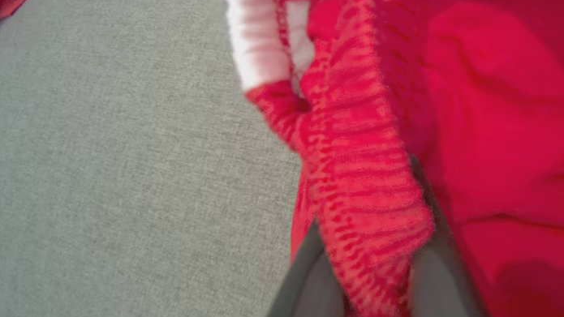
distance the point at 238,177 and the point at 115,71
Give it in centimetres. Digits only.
11.8
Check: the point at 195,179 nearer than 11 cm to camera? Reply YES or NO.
NO
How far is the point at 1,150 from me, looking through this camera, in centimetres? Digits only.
29.9
